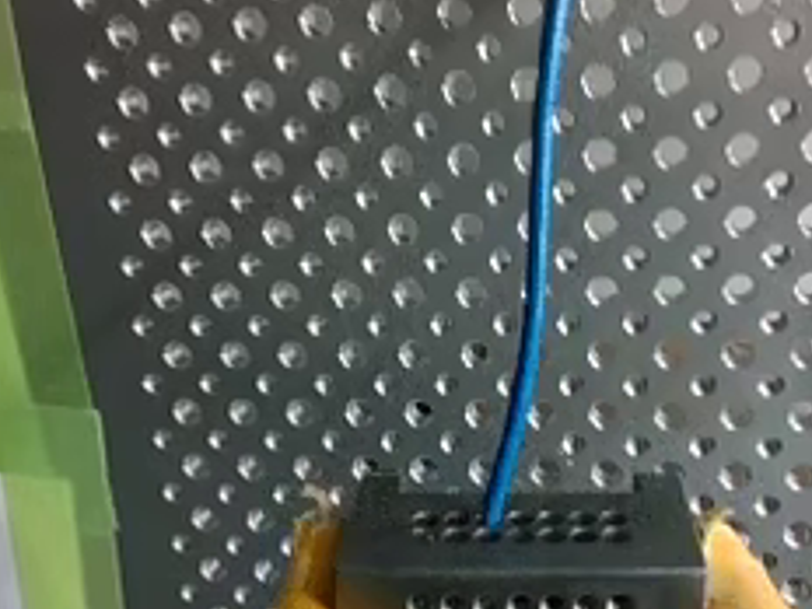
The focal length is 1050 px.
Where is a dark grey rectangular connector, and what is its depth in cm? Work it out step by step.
Pixel: (544, 593)
Endpoints: (337, 570), (705, 570)
Size in pixels = 705 - 337 = 368 px
Real size ~ 4.2 cm
Distance = focal length * real size / size in pixels = 1050 * 4.2 / 368 = 12.0 cm
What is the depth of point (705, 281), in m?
0.309
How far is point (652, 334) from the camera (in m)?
0.317
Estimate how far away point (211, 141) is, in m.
0.319
